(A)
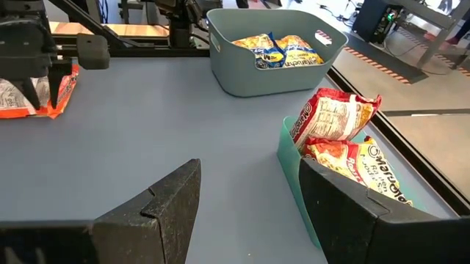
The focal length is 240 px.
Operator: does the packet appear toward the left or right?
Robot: Right
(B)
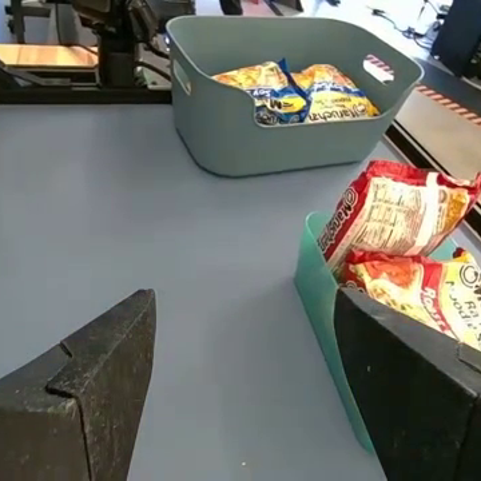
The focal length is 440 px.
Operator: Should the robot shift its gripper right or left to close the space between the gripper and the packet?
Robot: Right
